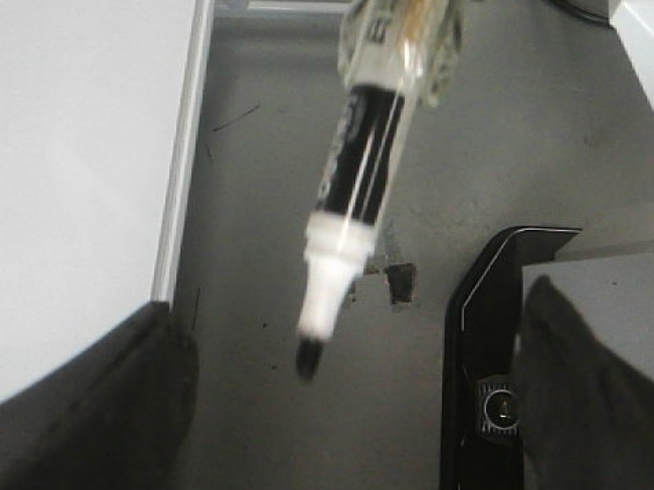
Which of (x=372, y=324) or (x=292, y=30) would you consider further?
(x=292, y=30)

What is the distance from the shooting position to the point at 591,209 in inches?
43.83

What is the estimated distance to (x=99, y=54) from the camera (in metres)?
0.413

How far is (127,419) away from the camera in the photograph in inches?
3.69

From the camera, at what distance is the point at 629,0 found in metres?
0.388

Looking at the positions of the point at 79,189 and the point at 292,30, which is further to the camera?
the point at 292,30

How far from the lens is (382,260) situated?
112.2cm

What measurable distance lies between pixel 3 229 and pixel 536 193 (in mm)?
931

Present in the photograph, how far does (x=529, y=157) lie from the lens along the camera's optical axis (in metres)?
1.144

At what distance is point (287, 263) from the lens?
3.715 ft

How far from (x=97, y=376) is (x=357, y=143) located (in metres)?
0.067

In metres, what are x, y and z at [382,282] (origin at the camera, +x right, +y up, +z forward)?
(0.091, -0.062, 1.114)

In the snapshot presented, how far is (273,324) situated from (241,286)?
82mm

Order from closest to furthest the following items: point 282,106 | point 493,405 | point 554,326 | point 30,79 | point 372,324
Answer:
point 554,326, point 30,79, point 493,405, point 372,324, point 282,106

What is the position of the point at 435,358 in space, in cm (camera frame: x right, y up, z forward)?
(17.3, -17.9, 108.0)

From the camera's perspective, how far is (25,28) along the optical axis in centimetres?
37.5

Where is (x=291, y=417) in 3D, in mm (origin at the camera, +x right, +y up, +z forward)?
(-55, -268, 1080)

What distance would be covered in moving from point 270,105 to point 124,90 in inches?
31.14

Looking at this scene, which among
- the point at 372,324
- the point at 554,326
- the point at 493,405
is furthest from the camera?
the point at 372,324

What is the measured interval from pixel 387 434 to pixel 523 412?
0.989 meters

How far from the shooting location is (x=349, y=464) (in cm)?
105.7

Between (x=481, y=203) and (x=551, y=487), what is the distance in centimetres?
106.2
